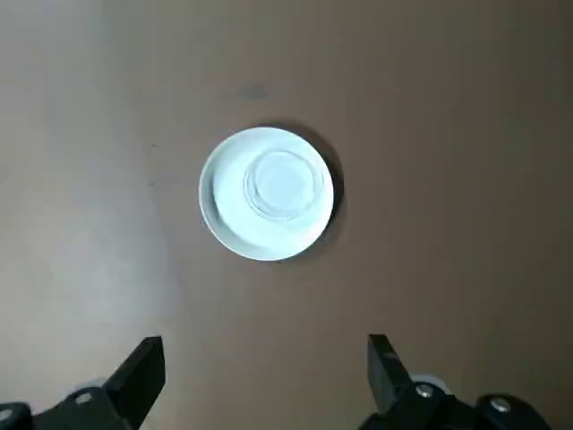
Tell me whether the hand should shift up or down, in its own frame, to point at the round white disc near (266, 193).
up
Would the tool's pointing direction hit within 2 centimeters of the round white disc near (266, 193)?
no
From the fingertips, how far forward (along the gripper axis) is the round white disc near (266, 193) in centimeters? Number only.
34.5
